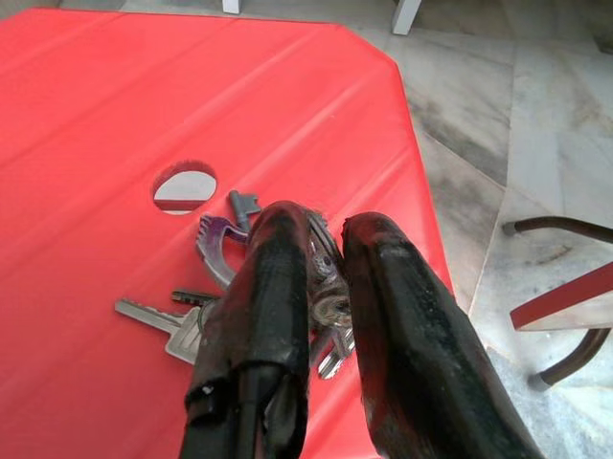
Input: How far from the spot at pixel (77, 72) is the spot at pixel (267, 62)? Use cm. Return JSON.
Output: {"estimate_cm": 10.0}
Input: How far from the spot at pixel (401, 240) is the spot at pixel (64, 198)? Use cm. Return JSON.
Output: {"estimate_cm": 15.2}
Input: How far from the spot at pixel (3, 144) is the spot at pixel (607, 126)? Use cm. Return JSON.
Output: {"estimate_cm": 108.3}
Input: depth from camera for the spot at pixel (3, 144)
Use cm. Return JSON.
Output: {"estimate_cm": 17.4}
